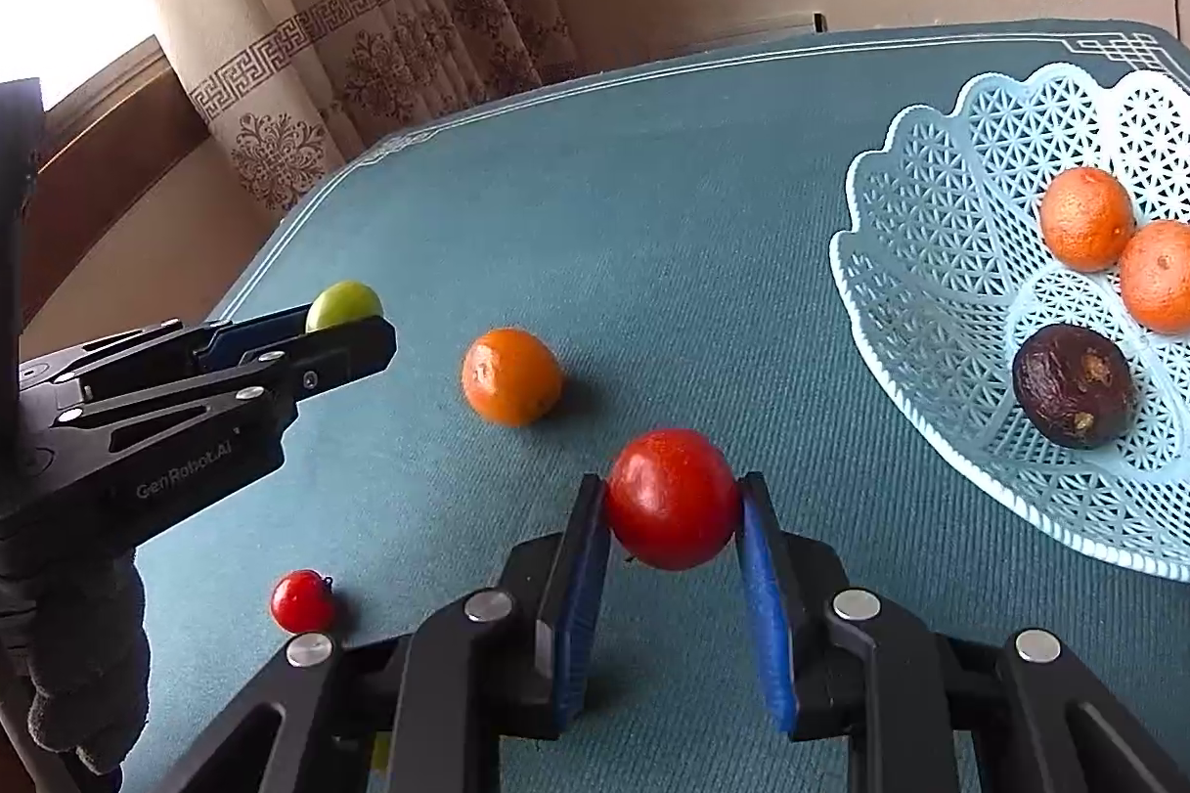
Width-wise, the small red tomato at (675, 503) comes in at 1 inch.
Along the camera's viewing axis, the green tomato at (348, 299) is 7 inches out.
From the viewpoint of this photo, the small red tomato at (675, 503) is 4 inches away.
